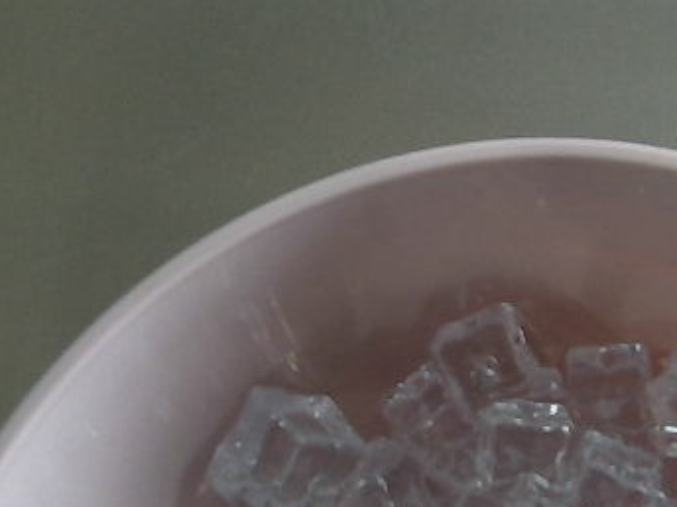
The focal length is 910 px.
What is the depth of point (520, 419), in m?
0.200
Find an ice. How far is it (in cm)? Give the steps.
Location: (284, 462)
Endpoints: (231, 428), (340, 492)
Size in pixels = sqrt((340 - 231)^2 + (492 - 428)^2) = 126 px
Physical size: about 2.7 cm
Distance from the camera = focal length * physical size / size in pixels = 910 * 2.7 / 126 = 19.5 cm
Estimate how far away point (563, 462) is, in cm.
19.8
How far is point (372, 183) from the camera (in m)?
0.150
